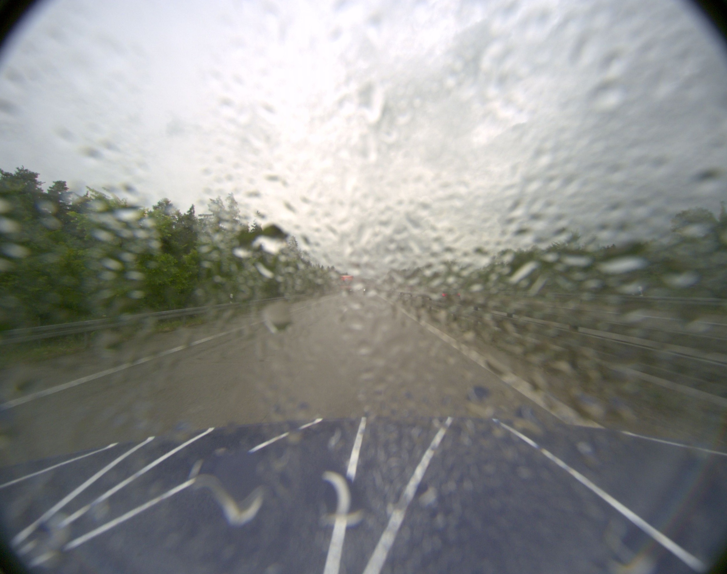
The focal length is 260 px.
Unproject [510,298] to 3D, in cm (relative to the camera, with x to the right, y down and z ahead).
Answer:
(1574, 98, 2756)

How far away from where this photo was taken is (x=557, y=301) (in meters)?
21.3

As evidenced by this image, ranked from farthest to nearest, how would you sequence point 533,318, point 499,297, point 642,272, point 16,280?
1. point 499,297
2. point 642,272
3. point 16,280
4. point 533,318

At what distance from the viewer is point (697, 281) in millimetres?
14088

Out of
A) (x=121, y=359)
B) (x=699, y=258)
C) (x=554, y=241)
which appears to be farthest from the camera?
(x=554, y=241)

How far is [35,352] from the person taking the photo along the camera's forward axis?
7230 mm

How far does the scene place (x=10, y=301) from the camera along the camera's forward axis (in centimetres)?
760

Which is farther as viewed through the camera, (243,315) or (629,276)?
(629,276)

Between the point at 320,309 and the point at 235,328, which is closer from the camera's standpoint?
the point at 235,328

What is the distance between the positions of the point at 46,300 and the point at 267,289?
67.1 ft

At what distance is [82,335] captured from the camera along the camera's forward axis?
7.29m

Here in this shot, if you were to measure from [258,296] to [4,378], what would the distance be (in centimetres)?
2227

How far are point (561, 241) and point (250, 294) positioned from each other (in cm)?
3093

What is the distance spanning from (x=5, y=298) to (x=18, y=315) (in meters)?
1.68

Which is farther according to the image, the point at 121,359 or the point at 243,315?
the point at 243,315

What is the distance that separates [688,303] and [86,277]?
1072 inches

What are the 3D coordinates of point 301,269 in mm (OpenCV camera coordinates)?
(-10484, -3390, 42249)

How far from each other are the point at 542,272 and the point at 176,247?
33364mm

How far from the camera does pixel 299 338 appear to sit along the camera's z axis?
8484 mm

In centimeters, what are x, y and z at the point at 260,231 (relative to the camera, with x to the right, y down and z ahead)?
(-2952, -1636, 7192)

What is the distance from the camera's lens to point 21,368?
6.08 meters

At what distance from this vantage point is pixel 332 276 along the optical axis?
78703 millimetres

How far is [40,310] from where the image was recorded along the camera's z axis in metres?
9.24
